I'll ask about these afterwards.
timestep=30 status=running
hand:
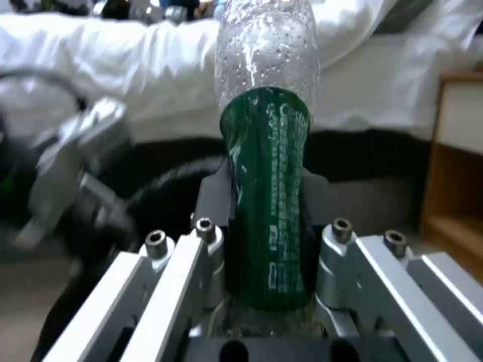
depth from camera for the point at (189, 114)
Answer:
Estimated at 62.2 cm.
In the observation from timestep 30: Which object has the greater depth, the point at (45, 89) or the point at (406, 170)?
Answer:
The point at (406, 170) is the more distant one.
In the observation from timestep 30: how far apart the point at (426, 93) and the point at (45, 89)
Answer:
About 103.0 cm.
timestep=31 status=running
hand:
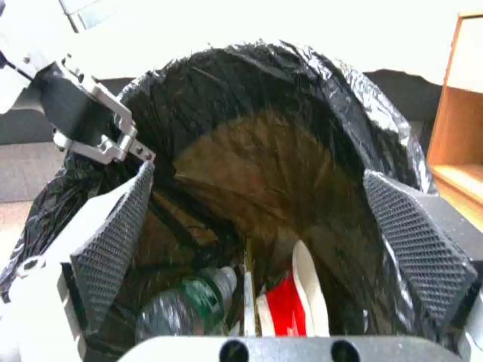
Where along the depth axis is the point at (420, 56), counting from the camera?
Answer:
The camera is 68.9 cm from the point at (420, 56).
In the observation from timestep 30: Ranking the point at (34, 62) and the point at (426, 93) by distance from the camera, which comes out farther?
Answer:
The point at (426, 93) sits farther back.
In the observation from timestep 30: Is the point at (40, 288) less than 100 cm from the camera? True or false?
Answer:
True.
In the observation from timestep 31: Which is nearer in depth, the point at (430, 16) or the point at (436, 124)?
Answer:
the point at (430, 16)
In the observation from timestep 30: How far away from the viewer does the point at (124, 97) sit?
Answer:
It's 58.7 cm away.
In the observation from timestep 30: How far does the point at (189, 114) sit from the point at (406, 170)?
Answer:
Roughly 72.7 cm in a straight line.
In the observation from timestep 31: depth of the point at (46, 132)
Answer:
Its depth is about 65.0 cm.
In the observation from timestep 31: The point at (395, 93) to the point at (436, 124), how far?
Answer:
The distance is about 17.1 cm.
